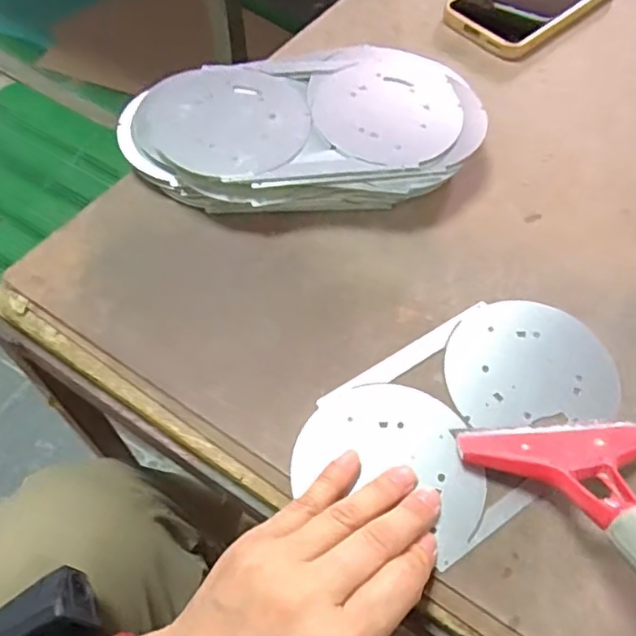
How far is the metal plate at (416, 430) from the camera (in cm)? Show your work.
Edge pixels: (298, 497), (539, 303)
True size: about 16.3 cm
Size in pixels = sqrt((539 - 298)^2 + (497 - 303)^2) = 309 px
Focal length: about 600 px
Distance from the camera = focal length * true size / size in pixels = 600 * 16.3 / 309 = 31.7 cm
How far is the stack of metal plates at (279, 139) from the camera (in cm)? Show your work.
Edge pixels: (117, 139), (486, 121)
True size: about 24.2 cm
Size in pixels = sqrt((486 - 117)^2 + (139 - 121)^2) = 369 px
Distance from the camera = focal length * true size / size in pixels = 600 * 24.2 / 369 = 39.3 cm
